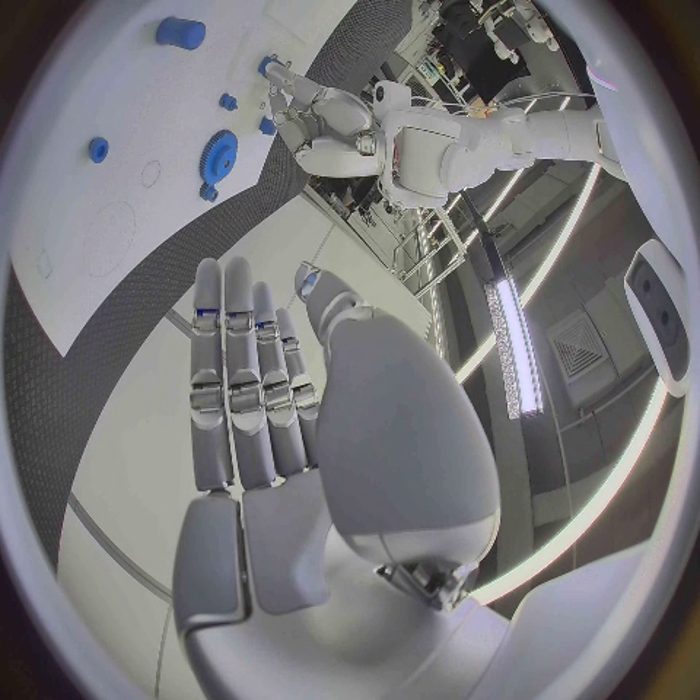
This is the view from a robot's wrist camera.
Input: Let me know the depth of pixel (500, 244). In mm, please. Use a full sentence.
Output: The depth of pixel (500, 244) is 2564 millimeters.
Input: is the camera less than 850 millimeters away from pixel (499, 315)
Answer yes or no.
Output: Yes
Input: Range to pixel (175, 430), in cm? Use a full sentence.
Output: The distance from the camera to pixel (175, 430) is 90.2 centimeters.
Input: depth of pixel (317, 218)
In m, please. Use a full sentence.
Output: Relative to the camera, pixel (317, 218) sits at a depth of 1.285 meters.
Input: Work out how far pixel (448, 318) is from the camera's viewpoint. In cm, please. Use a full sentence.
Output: Pixel (448, 318) lies at roughly 268.7 centimeters from the camera.
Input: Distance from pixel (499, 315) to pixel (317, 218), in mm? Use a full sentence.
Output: Between pixel (317, 218) and pixel (499, 315), the distance is 1227 millimeters.
